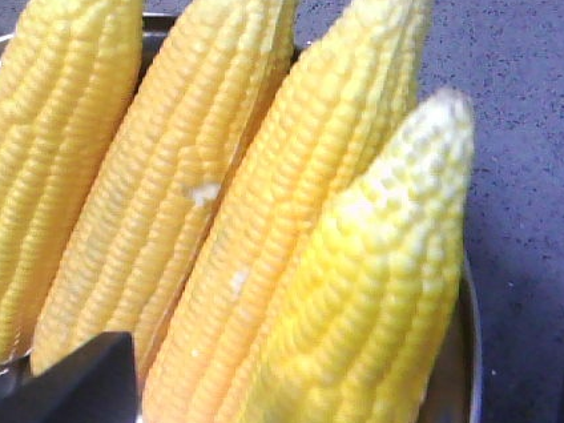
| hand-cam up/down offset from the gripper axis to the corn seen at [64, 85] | Up 0.03 m. |
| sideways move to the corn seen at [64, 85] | Left 0.09 m. |
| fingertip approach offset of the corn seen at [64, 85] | 0.11 m. |
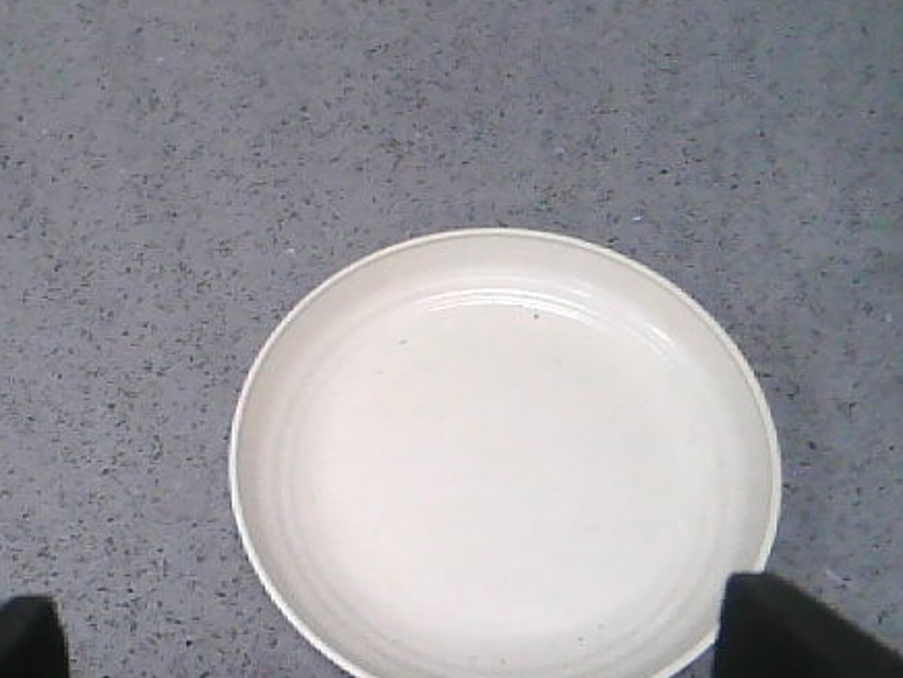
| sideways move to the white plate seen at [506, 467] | Right 0.05 m. |
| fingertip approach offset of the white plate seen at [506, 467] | 0.25 m. |
